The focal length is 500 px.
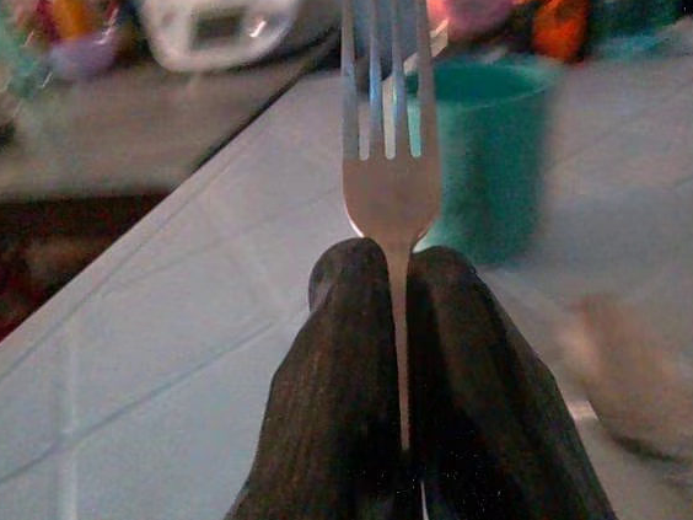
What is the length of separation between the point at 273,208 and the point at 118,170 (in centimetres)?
20.7

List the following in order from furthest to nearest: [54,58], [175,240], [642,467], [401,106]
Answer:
[54,58] → [175,240] → [642,467] → [401,106]

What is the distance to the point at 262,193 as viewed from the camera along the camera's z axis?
366 millimetres

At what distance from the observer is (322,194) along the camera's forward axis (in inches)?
13.74

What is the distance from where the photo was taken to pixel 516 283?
0.24 metres

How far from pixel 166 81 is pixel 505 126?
0.69 meters

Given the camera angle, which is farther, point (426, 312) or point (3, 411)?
point (3, 411)

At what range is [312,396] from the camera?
6.1 centimetres

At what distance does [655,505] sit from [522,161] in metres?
0.12

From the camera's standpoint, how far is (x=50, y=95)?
0.81 metres

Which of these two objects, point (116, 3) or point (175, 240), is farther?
point (116, 3)

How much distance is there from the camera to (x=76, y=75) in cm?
91.2

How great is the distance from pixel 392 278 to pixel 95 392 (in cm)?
17.9

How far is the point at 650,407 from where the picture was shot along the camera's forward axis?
0.17m

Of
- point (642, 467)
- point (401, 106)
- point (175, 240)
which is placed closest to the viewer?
point (401, 106)

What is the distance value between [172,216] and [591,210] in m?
0.28

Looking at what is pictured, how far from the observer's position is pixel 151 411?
8.17 inches

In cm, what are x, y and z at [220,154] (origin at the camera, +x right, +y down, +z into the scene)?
(-11.6, -9.7, 45.3)

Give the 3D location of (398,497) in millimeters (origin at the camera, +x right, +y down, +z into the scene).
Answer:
(7, 33, 69)

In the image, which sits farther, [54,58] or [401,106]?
[54,58]

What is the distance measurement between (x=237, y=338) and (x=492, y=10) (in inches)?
19.19

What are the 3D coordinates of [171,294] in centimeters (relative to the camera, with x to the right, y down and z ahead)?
(-9.8, 1.9, 27.6)

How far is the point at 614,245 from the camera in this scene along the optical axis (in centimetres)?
25.2
